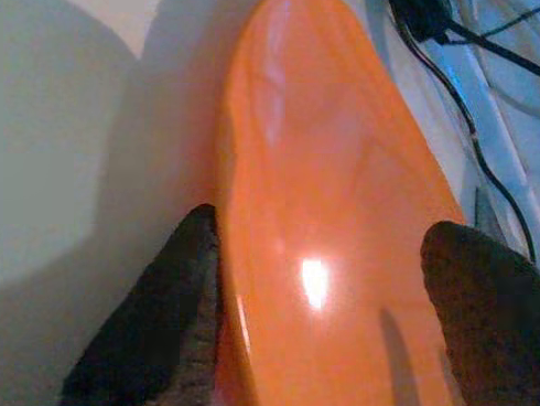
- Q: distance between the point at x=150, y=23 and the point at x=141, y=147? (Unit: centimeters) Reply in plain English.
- The distance from the point at x=150, y=23 to the point at x=141, y=147 is 3.7cm.
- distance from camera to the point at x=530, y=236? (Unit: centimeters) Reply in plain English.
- The distance between the lens and the point at x=530, y=236 is 49.5cm.
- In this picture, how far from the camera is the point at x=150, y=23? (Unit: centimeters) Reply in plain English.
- The range from the camera to the point at x=150, y=23 is 11.7cm.
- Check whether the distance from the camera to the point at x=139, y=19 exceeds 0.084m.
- Yes
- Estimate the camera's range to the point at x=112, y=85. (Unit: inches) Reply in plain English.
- The point at x=112, y=85 has a depth from the camera of 4.0in.
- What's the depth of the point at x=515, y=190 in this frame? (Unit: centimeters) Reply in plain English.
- The distance between the lens and the point at x=515, y=190 is 48.0cm.
